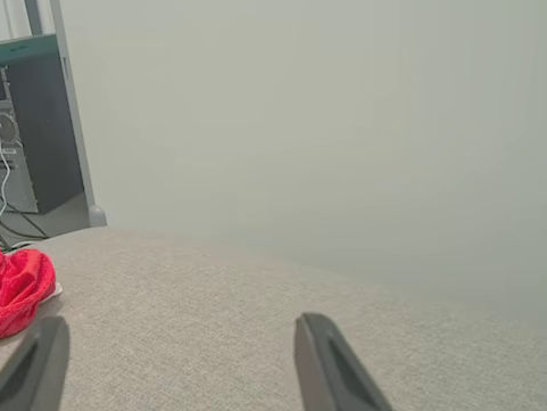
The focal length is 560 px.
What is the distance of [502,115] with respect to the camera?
618 mm

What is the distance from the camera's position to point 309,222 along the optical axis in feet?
2.552

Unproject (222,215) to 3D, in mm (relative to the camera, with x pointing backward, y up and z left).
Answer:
(-857, -15, 79)

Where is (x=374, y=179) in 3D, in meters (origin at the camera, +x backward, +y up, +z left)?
(-0.709, 0.029, -0.116)

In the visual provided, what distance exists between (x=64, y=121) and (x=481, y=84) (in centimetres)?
152.9

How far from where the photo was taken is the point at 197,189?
0.870 meters

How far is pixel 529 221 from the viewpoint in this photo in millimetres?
631

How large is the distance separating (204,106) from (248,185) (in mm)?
127

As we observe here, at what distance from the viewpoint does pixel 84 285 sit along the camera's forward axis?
1.434 ft

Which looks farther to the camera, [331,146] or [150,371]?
[331,146]

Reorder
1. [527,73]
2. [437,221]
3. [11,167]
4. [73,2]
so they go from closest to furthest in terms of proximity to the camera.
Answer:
[527,73] → [437,221] → [73,2] → [11,167]

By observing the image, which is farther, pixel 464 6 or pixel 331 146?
pixel 331 146

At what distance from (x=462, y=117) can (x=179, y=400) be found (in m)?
0.464

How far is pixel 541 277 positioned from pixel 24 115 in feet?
4.526

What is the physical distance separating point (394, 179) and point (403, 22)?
16.8 centimetres

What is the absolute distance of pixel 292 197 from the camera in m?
0.781

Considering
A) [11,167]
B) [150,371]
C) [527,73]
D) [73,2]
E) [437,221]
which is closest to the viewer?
[150,371]

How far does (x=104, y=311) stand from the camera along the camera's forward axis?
0.389 m

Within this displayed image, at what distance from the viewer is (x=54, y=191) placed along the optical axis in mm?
1790

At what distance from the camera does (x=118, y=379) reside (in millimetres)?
307

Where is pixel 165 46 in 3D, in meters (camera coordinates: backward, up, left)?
(-0.816, 0.224, 0.155)

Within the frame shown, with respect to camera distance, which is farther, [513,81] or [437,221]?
[437,221]

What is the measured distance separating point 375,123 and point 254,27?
19.3cm
